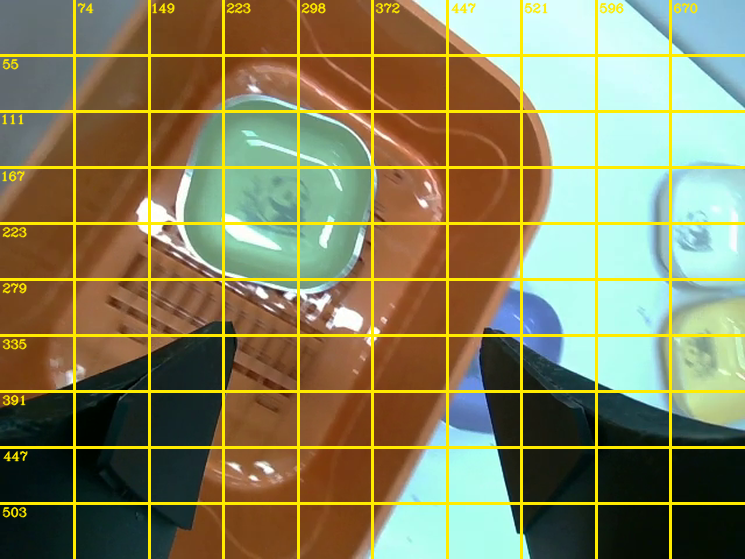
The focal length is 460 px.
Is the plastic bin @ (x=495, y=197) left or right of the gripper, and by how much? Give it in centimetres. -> Right 10.1cm.
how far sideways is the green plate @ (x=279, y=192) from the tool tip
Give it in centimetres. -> Left 7.4cm.
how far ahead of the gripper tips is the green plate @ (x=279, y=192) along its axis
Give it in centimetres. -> Approximately 22.1cm.
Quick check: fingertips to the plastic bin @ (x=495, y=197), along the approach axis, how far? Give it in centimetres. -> Approximately 20.0cm.
